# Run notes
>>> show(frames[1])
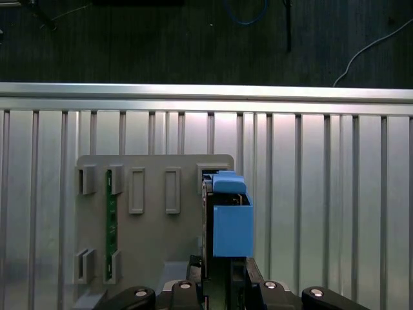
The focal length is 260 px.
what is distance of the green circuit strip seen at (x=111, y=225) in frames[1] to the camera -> ~317 mm
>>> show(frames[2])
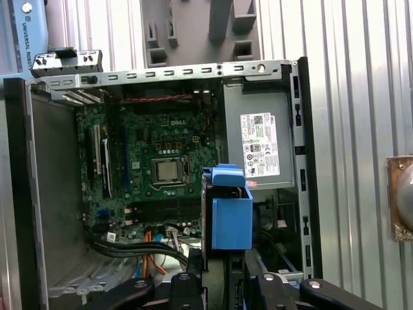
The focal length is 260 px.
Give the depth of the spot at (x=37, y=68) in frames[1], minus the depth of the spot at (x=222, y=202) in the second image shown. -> 1034 mm
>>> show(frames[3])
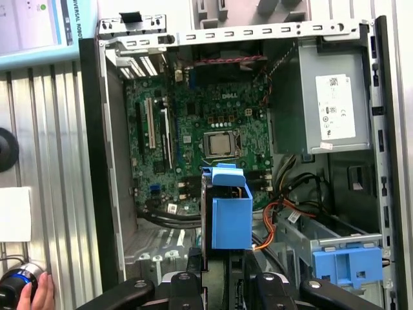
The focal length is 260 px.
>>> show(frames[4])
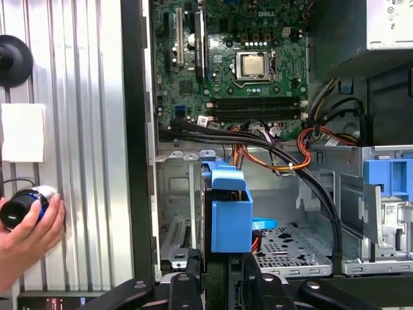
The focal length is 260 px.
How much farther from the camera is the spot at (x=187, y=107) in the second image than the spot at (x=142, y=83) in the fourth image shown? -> 121 mm
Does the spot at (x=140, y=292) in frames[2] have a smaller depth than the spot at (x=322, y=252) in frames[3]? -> yep
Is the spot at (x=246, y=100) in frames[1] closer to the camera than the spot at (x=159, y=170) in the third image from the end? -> yep
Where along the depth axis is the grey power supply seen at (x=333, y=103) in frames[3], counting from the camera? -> ~310 mm
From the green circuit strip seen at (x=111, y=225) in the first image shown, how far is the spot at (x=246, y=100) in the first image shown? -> ~238 mm
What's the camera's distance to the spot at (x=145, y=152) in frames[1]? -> ~340 mm
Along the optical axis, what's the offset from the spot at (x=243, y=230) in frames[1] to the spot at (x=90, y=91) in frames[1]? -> ~216 mm
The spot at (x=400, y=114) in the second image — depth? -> ~475 mm
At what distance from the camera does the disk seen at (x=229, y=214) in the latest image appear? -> ~121 mm
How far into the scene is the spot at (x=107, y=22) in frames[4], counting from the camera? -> ~420 mm
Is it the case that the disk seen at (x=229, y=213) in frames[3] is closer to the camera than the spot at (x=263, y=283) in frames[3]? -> nope
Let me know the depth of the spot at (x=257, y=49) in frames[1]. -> ~1168 mm
